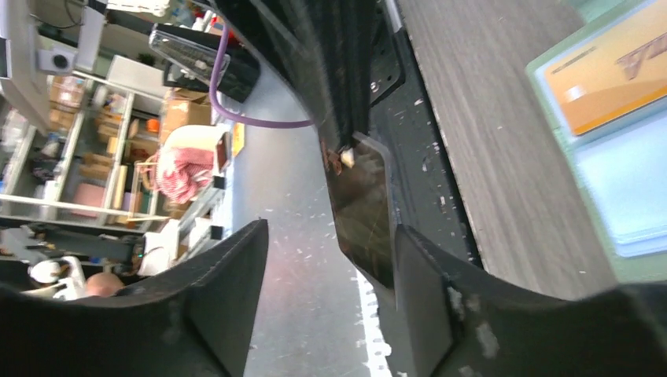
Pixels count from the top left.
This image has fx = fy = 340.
(1) What distance is there between the surface at (166, 161) and the surface at (516, 192)? Roughly is fine. Don't use digits.
Solution: one hundred fifty-nine centimetres
(2) How far are the surface at (57, 204) and the surface at (22, 33) from each other? Roughly is fine. Don't use digits.
Solution: three hundred twenty-three centimetres
(3) Checking: how far is the surface at (166, 161) from my camera right now? Roughly is fine. Don't use digits.
Solution: one hundred fifty-five centimetres
